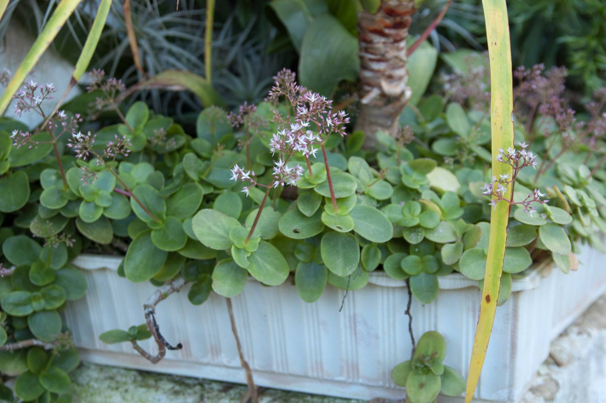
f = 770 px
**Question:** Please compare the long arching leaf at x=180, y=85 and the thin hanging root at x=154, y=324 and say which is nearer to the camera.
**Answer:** the thin hanging root

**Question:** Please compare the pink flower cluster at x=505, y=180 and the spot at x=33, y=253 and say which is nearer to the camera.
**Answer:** the pink flower cluster at x=505, y=180

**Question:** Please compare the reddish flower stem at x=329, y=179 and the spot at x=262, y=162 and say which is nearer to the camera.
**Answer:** the reddish flower stem at x=329, y=179

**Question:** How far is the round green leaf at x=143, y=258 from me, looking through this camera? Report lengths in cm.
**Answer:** Somewhere near 85.0 cm.

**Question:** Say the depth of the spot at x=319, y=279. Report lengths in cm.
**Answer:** About 82.0 cm from the camera.

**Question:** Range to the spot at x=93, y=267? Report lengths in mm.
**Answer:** About 924 mm.

